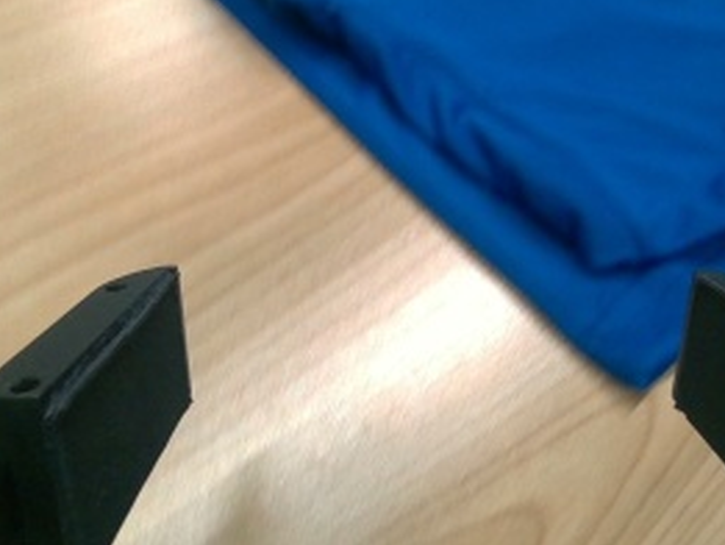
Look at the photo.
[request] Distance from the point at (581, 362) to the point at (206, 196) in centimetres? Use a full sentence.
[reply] The estimated distance from the point at (581, 362) to the point at (206, 196) is 10.9 cm.
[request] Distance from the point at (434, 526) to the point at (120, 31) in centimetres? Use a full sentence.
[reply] The estimated distance from the point at (434, 526) to the point at (120, 31) is 18.8 cm.
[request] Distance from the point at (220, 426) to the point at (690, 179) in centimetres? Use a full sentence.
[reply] The estimated distance from the point at (220, 426) to the point at (690, 179) is 14.6 cm.
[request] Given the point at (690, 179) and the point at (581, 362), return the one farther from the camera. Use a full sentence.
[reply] Of the point at (690, 179) and the point at (581, 362), the more remote from the camera is the point at (690, 179).
